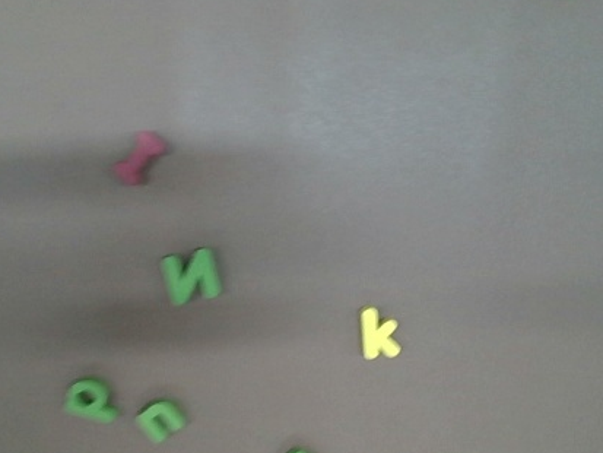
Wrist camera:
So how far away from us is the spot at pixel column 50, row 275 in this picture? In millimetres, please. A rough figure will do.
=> 339 mm
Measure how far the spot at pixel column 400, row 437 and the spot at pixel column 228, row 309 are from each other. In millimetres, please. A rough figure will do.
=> 147 mm
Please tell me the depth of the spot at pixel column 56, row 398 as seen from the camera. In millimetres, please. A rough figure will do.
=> 350 mm
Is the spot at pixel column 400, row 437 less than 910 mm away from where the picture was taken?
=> Yes
